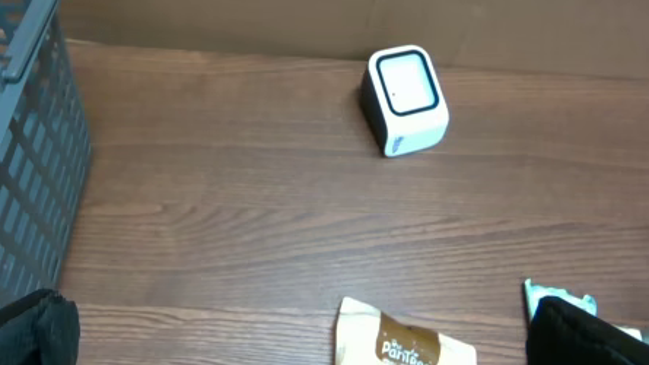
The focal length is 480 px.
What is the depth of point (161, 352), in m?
0.491
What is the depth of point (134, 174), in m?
0.595
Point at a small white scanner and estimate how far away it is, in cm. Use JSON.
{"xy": [406, 111], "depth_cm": 60.5}
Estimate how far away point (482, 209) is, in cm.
61.5
